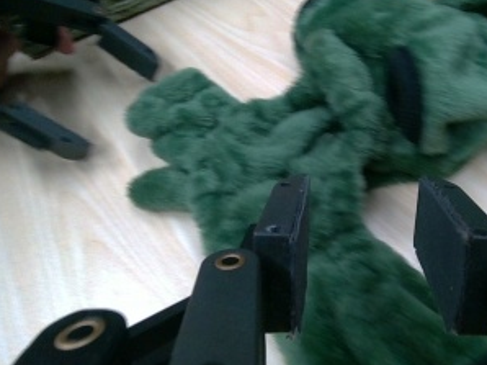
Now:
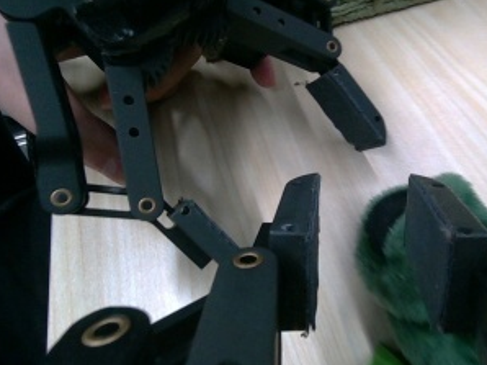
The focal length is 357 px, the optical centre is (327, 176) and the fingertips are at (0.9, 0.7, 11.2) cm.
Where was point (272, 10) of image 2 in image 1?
out of view
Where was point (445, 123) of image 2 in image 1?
[207, 54]
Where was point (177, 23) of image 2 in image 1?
out of view
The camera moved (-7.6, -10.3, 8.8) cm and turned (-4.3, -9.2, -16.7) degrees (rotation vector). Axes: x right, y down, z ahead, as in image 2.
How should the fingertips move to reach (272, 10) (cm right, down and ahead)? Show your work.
Match in image 1: out of view, so can't triangulate
Depth: about 13.7 cm
Right of the camera = (x - centre x) * depth / focal length = (272 - 327) * 13.7 / 357 = -2.1 cm
Down from the camera = (y - centre y) * depth / focal length = (10 - 176) * 13.7 / 357 = -6.4 cm
Offset = (right, down, depth) - fingertips = (-2.1, -6.4, 13.7) - (0.9, 0.7, 11.2) = (-3.0, -7.1, 2.5) cm
Between the fingers? no
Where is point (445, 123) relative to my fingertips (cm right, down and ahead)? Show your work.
Match in image 1: (207, 54)
Lens distortion: small
Without the rotation = (207, 54) rotated by (4.3, 9.2, 16.7) degrees = (308, 7)
Parallax in x = 308 - 445 = -137 px
Pixels from centre = 308 - 327 = -19 px
Depth = (focal length * move right - pixels from centre * move ahead) / parallax = (357 * (-7.6) - (-19) * 8.8) / (-137) = (-2713.2 - (-167.2)) / (-137) = -2546 / (-137) = 18.6 cm
Right of the camera = (x - centre x) * depth / focal length = (445 - 327) * 18.6 / 357 = 6.1 cm
Down from the camera = (y - centre y) * depth / focal length = (123 - 176) * 18.6 / 357 = -2.8 cm
Offset = (right, down, depth) - fingertips = (6.1, -2.8, 18.6) - (0.9, 0.7, 11.2) = (5.2, -3.5, 7.4) cm
Between the fingers? no
